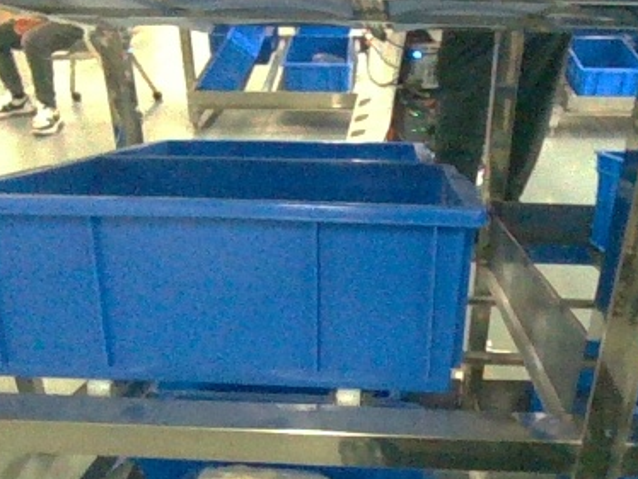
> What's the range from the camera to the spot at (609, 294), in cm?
~48.9 cm.
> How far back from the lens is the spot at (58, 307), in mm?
~628 mm.
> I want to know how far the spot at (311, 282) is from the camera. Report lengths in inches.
~23.1 in.
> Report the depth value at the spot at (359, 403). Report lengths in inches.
~24.1 in.
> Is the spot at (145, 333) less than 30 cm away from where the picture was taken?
No.
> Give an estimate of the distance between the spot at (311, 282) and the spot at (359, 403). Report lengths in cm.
~12.1 cm.
